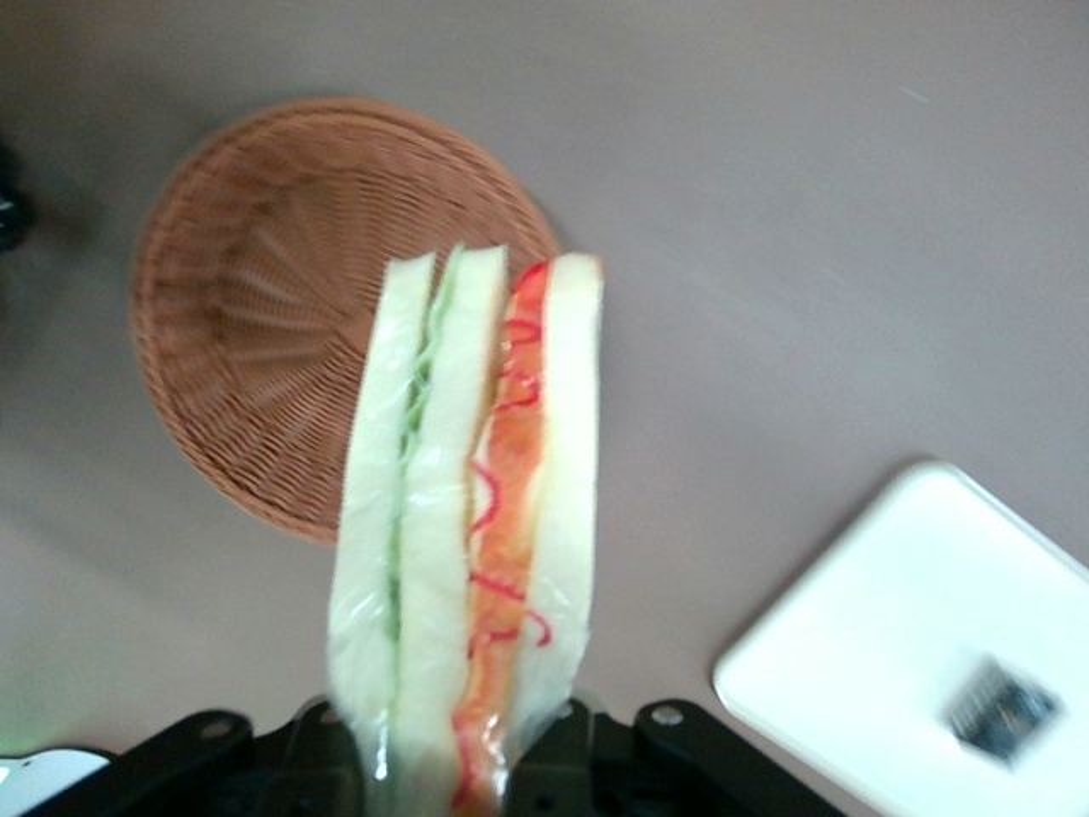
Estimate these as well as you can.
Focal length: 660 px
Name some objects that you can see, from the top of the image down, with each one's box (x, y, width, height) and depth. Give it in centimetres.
brown wicker basket: [133, 99, 425, 444]; 44.6 cm
white plastic object: [713, 463, 376, 354]; 54.3 cm
small black object: [948, 660, 114, 104]; 54.5 cm
black object: [27, 700, 814, 117]; 9.9 cm

